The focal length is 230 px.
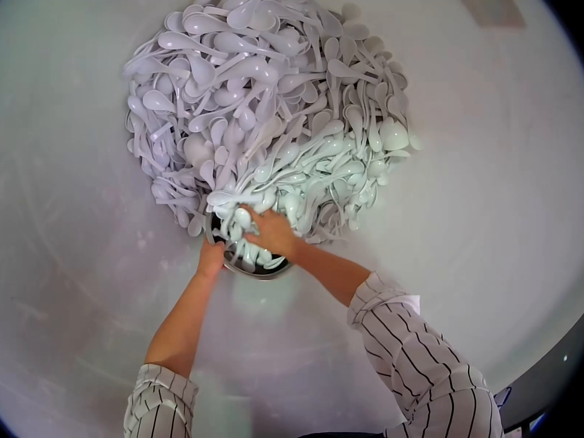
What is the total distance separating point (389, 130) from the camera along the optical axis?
0.467 meters

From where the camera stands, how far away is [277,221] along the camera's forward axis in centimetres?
48.2

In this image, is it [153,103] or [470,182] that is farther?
[470,182]

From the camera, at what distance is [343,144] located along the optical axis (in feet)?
1.629

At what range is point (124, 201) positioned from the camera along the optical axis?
37.0 cm

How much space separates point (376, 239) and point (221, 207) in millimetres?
395

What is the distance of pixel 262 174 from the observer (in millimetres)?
493

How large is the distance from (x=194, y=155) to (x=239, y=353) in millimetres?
442

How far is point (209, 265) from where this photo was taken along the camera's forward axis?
41.2cm

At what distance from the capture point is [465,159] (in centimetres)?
38.1

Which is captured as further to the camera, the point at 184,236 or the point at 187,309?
the point at 184,236

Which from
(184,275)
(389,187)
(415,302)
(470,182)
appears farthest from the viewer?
(389,187)

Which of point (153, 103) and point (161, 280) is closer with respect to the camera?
point (153, 103)

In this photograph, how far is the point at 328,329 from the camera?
19.75 inches

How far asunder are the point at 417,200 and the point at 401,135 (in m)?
0.159

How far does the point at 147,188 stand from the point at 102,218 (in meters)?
0.156

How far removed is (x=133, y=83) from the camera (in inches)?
11.00

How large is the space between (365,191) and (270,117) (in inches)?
13.06

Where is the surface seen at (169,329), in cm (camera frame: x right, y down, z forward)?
(-18.4, 17.4, 27.8)

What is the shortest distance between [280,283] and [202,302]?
0.275 meters

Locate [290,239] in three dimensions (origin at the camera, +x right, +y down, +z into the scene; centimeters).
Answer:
(-0.3, 4.0, 44.3)

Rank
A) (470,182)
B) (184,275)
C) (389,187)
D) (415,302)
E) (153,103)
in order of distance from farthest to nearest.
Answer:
1. (389,187)
2. (184,275)
3. (470,182)
4. (153,103)
5. (415,302)

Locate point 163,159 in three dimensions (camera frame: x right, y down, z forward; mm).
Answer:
(-295, -136, 444)
